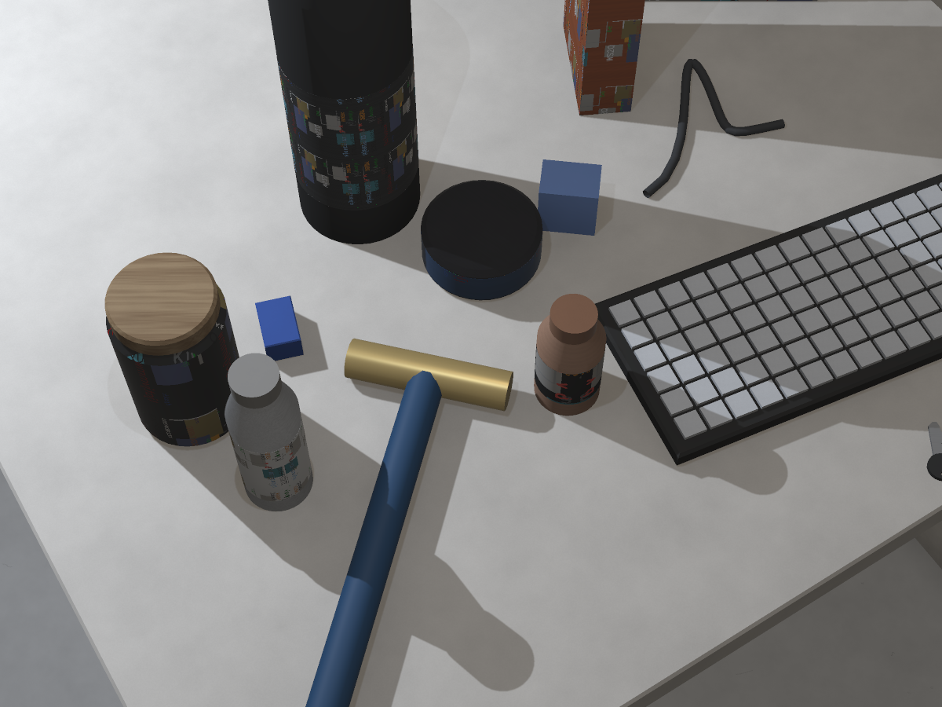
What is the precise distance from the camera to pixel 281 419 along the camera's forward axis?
902mm

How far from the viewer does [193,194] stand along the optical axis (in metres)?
1.120

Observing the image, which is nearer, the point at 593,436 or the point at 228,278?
the point at 593,436

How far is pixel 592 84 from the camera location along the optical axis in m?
1.129

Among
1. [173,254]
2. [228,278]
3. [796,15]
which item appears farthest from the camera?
[796,15]

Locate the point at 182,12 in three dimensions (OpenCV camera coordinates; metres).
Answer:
(-0.229, -0.271, 1.217)

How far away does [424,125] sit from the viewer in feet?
3.787

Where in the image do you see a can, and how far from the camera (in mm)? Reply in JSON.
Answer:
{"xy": [481, 239], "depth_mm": 1054}

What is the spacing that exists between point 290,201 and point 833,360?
402 millimetres

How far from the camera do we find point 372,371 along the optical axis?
3.331 feet

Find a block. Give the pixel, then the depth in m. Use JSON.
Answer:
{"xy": [279, 328], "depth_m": 1.034}

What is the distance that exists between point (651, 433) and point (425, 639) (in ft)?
0.676

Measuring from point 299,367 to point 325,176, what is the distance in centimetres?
13.1

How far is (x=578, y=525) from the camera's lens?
978 millimetres

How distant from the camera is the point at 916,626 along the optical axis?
1.917 m

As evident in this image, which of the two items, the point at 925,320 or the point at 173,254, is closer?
the point at 173,254

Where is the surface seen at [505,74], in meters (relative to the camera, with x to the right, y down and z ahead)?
(0.027, -0.215, 1.181)

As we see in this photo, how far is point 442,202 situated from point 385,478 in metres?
0.214

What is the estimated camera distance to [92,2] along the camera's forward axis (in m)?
1.223
